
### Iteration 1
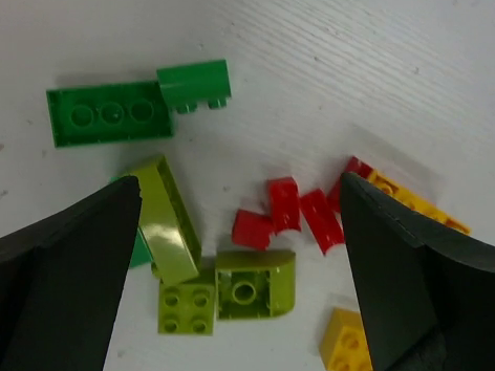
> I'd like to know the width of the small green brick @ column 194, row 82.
2.0 cm
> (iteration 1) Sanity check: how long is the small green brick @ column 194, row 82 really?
3.1 cm

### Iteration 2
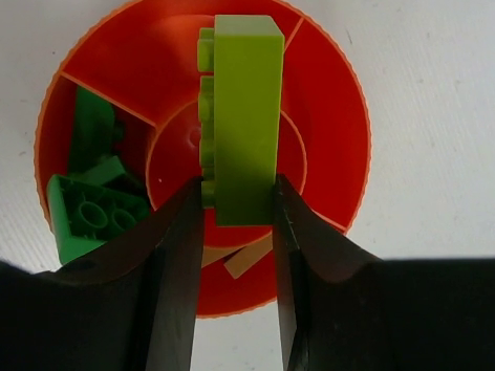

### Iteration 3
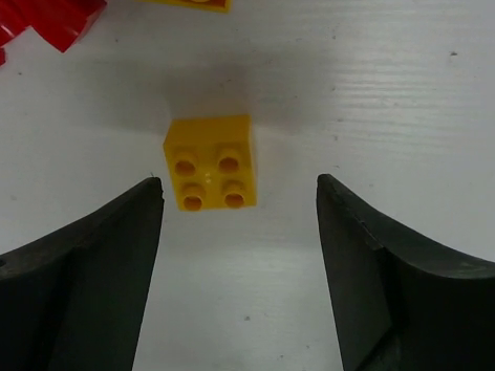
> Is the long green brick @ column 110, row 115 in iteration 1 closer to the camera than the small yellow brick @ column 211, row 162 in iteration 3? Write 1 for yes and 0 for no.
0
